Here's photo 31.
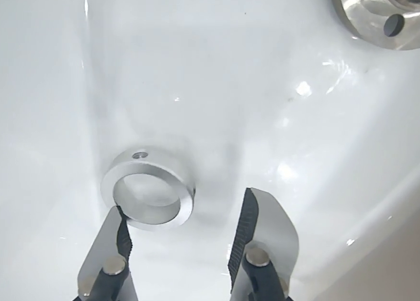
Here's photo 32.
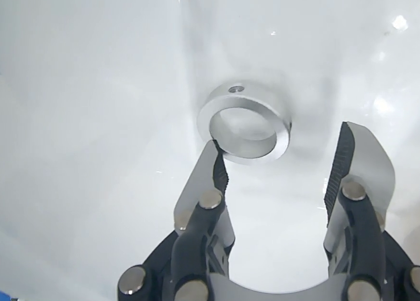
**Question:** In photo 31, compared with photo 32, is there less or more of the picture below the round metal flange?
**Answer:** less

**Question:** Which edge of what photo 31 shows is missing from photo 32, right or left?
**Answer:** right

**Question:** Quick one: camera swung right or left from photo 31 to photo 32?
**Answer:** left

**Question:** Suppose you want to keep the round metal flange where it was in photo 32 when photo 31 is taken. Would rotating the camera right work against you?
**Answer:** yes

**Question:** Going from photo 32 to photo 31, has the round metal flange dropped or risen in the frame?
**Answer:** dropped

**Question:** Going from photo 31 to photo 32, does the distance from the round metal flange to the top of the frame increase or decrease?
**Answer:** decrease

